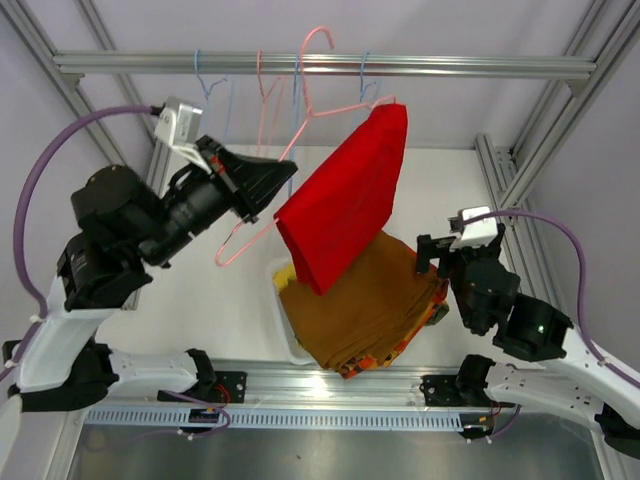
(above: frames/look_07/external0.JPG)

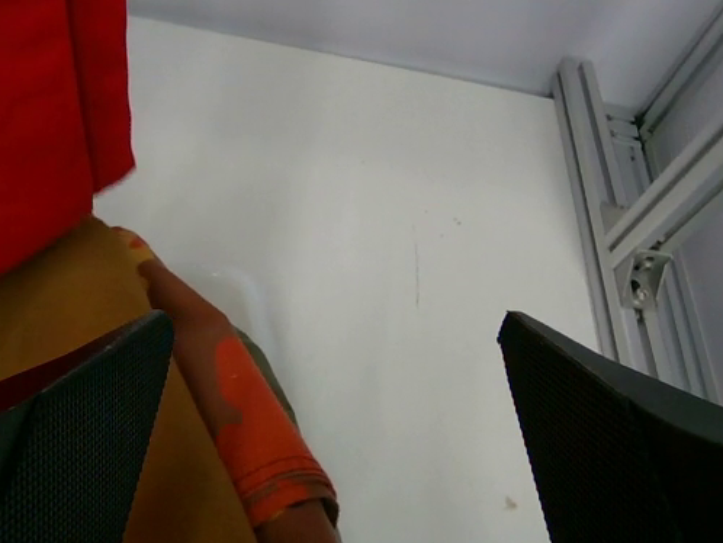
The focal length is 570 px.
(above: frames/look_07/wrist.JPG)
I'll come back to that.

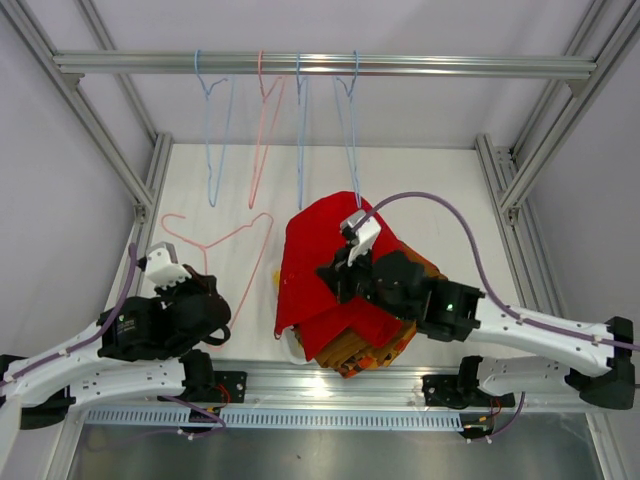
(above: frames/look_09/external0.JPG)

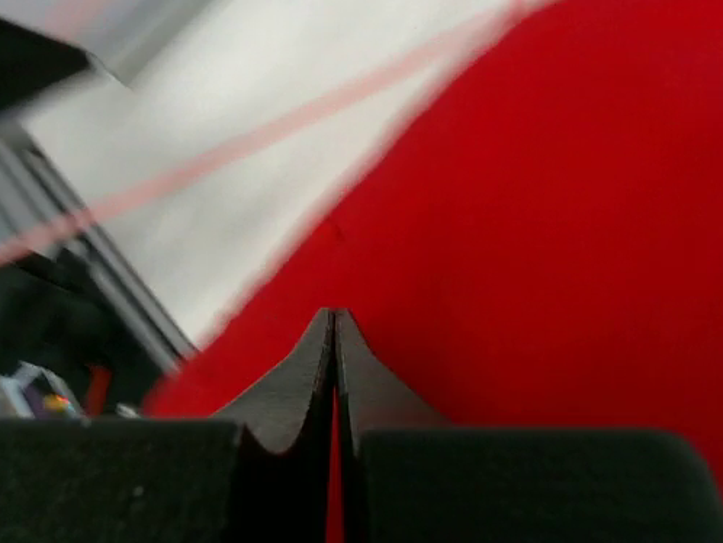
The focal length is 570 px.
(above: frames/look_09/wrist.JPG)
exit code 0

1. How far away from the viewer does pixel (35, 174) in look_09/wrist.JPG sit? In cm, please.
59
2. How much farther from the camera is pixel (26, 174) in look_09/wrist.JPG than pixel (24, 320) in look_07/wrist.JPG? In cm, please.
36
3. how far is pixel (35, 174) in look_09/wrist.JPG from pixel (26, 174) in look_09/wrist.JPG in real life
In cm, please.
1
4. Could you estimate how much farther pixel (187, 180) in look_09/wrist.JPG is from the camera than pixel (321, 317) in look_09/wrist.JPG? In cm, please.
40
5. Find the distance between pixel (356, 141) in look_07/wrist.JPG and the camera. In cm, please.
63
